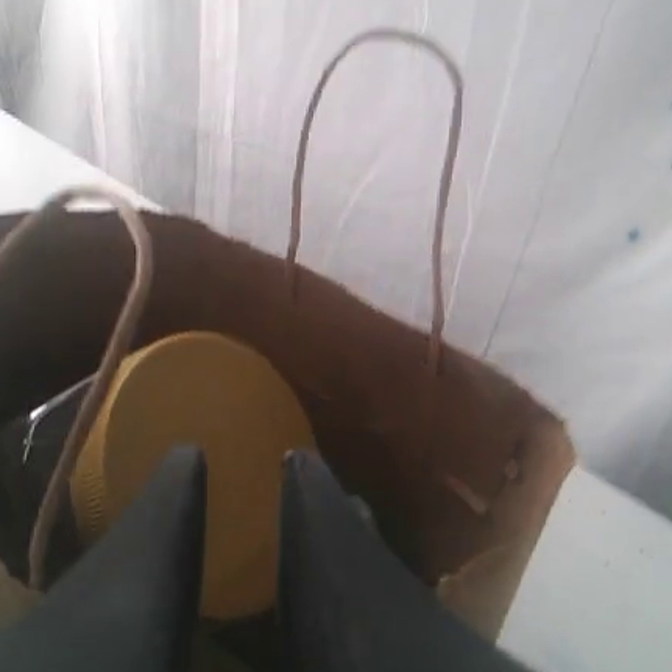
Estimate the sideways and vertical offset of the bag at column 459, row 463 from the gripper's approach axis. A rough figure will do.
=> 3 in to the right; 4 in down
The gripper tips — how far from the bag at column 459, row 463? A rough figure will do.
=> approx. 8 in
